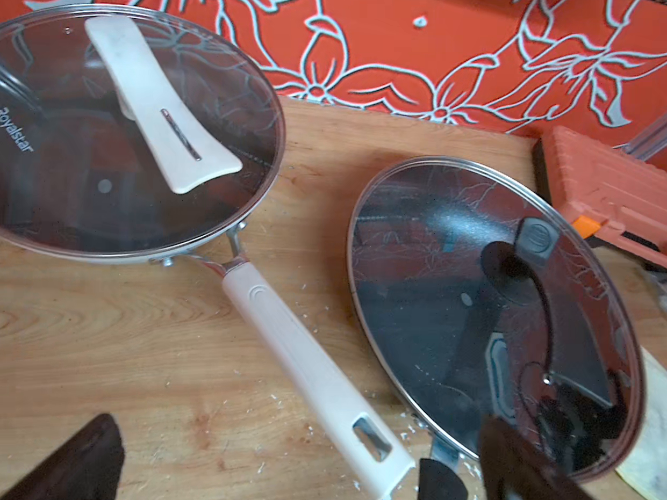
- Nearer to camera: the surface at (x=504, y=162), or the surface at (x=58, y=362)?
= surface at (x=58, y=362)
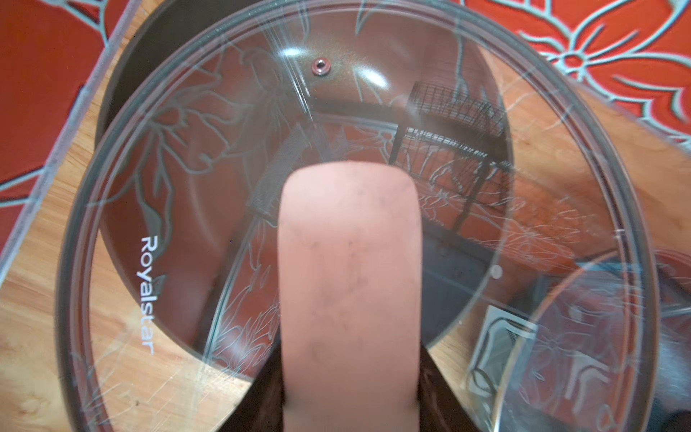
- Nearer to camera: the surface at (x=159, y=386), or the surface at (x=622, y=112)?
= surface at (x=159, y=386)
